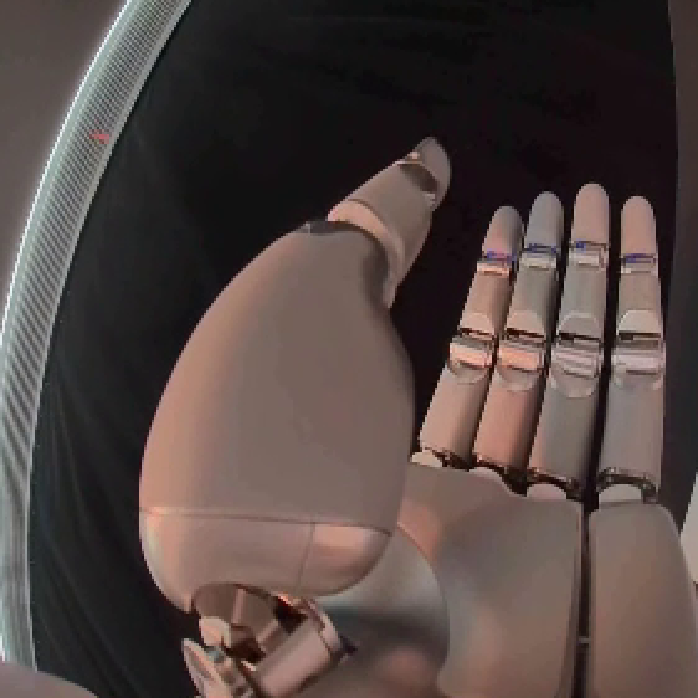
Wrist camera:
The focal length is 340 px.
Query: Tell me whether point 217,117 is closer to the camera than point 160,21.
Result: yes
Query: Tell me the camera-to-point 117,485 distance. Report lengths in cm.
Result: 91.7 cm
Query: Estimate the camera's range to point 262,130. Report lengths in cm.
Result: 80.2 cm
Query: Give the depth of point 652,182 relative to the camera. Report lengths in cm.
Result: 44.6 cm
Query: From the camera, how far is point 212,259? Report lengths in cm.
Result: 82.7 cm
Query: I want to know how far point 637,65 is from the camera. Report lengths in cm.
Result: 44.7 cm
